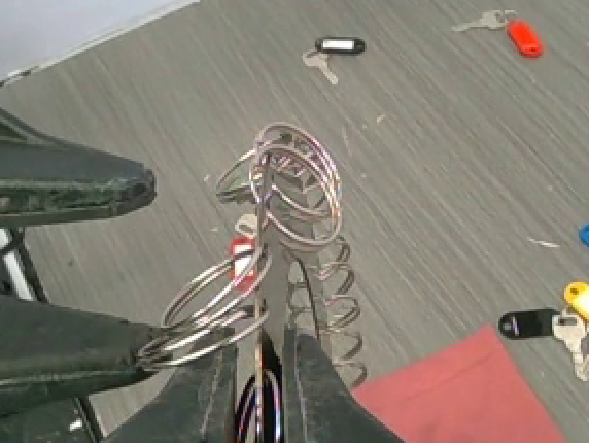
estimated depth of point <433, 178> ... 69.8 cm.
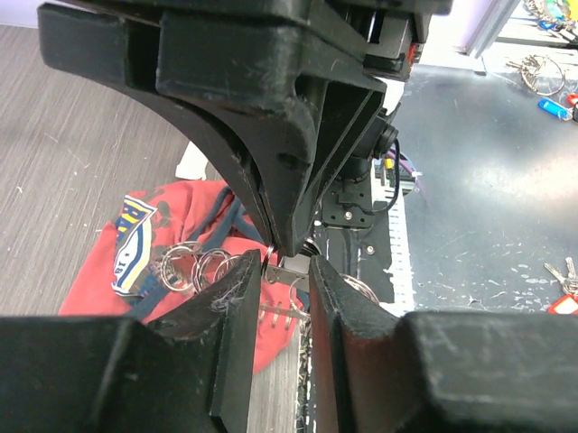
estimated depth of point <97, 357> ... 3.2 cm.
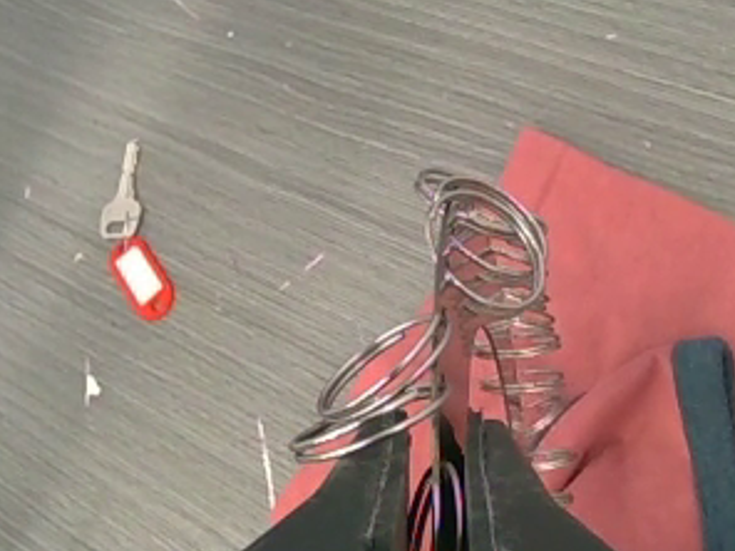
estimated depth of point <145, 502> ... 44.7 cm.
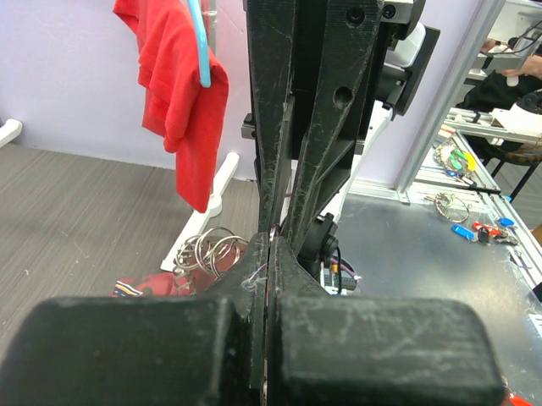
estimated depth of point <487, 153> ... 125.5 cm.
